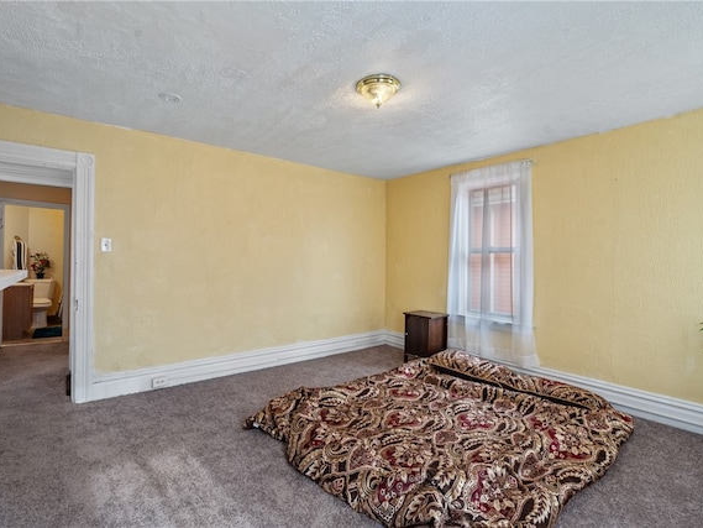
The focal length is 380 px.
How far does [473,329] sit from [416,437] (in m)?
2.21

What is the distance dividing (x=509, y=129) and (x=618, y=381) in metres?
2.33

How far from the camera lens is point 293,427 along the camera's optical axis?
97.4 inches

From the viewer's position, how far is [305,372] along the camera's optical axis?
4106 mm

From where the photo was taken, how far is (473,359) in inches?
136

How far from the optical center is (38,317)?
671 centimetres

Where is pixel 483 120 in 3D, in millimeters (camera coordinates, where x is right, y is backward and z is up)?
(1080, -3089, 1169)

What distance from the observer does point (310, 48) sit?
2104 millimetres

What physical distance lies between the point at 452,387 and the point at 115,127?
3662mm

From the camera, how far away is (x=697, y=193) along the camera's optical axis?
2.77 meters

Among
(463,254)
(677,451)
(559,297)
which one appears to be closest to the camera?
(677,451)

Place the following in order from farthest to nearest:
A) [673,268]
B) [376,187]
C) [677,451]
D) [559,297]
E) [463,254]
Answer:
[376,187] → [463,254] → [559,297] → [673,268] → [677,451]

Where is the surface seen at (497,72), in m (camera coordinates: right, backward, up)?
(0.89, -2.31, 1.17)

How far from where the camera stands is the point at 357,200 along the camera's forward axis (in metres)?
5.20

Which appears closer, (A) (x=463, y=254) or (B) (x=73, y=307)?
(B) (x=73, y=307)

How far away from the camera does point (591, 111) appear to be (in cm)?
285

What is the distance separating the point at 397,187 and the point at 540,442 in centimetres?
377

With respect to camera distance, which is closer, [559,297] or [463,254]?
[559,297]

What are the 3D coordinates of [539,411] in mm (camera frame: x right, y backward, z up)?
(1327, -2665, -1036)

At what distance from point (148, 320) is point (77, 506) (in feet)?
6.35

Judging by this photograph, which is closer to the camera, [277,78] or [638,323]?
[277,78]

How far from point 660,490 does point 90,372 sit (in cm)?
407

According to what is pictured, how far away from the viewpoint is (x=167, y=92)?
2.68 meters
